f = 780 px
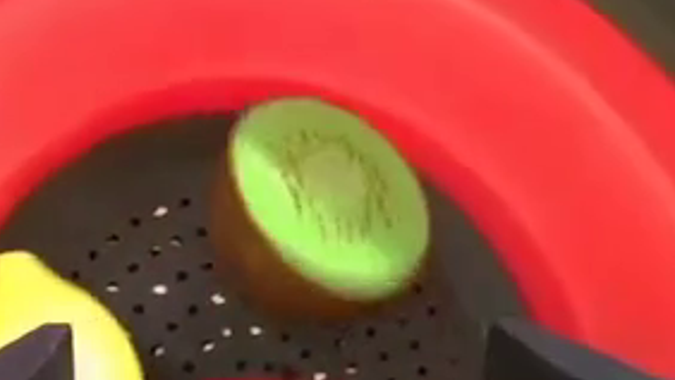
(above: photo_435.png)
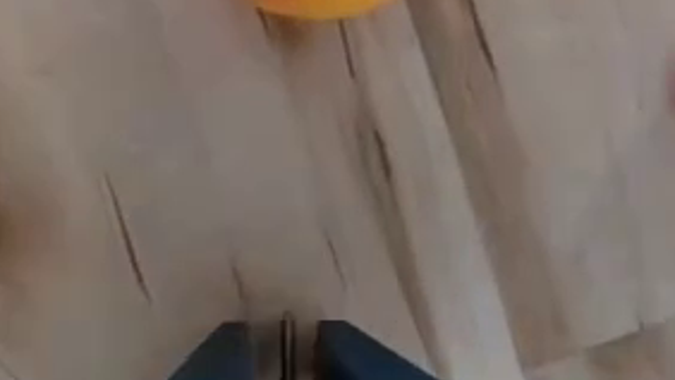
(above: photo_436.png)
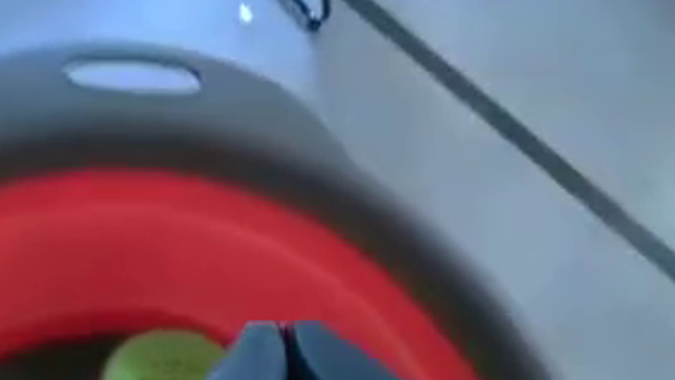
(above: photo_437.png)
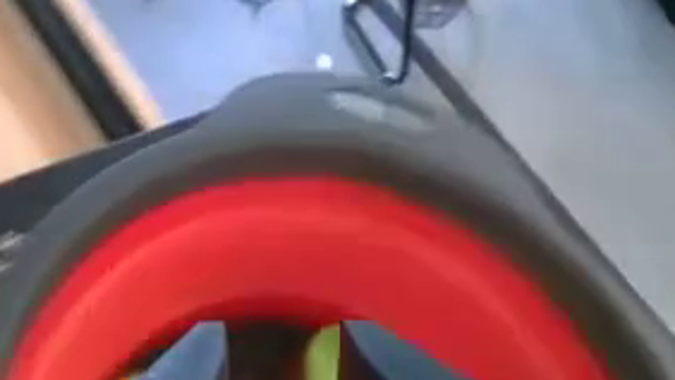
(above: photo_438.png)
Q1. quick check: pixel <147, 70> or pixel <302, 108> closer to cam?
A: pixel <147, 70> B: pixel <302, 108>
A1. B

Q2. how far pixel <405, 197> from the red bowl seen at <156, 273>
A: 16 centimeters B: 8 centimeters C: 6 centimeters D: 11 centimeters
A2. B

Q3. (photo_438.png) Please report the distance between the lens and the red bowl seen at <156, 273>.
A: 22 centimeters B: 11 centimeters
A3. A

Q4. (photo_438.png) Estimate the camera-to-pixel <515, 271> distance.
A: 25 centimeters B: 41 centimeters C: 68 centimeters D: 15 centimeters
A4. A

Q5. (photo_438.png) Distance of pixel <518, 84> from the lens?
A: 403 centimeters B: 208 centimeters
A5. B

